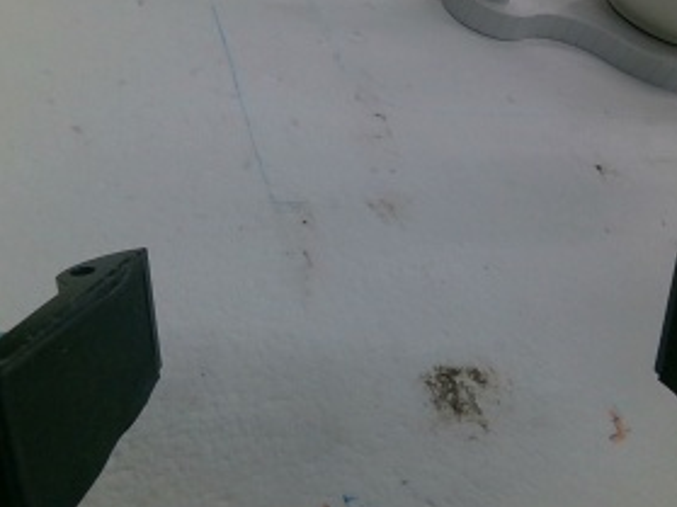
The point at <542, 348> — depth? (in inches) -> Maybe 7.2in.
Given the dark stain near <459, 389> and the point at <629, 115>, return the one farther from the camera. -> The point at <629, 115> is further.
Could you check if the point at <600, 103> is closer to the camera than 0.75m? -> Yes
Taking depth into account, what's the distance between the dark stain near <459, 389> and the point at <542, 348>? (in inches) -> ~1.5in
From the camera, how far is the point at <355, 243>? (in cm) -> Estimated at 18.9cm.
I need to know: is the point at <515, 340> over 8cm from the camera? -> Yes
